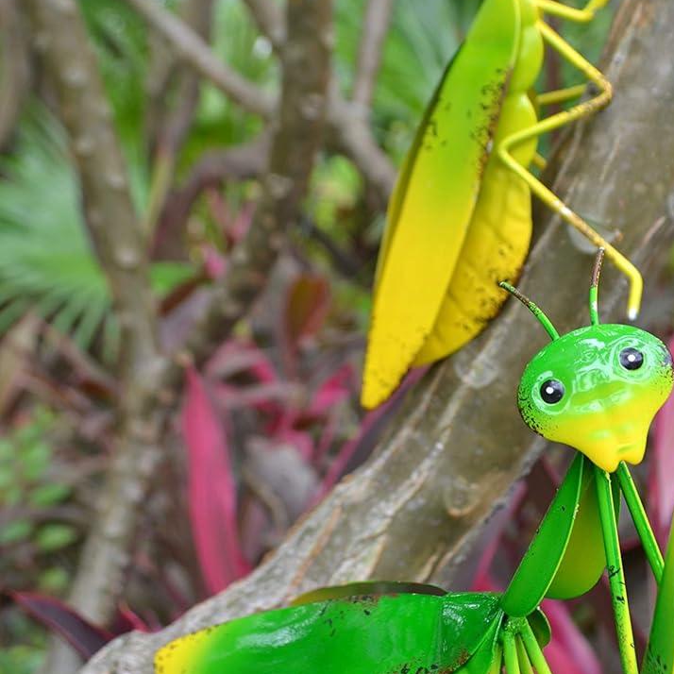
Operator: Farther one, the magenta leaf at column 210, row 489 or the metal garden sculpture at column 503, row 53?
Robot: magenta leaf
